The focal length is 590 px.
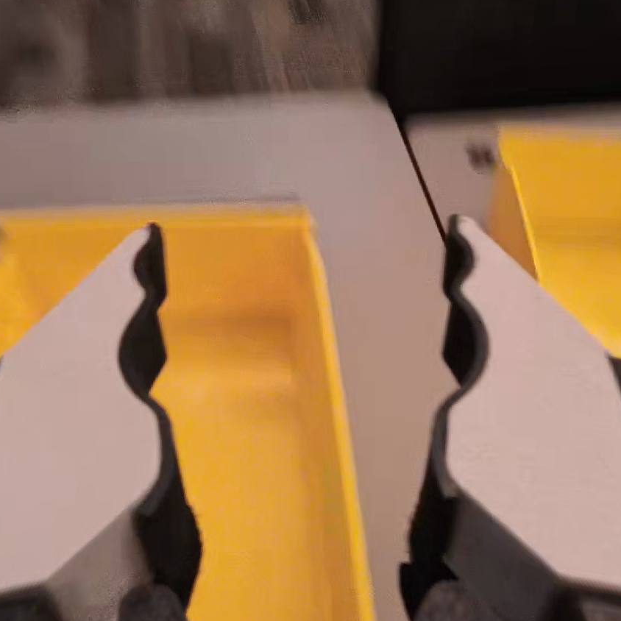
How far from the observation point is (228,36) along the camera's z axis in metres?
2.011

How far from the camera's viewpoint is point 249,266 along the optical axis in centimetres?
44.4

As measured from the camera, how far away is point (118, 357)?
0.093 m

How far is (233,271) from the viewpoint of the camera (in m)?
0.447

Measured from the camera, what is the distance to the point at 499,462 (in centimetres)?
7.6

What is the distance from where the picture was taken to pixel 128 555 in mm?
71
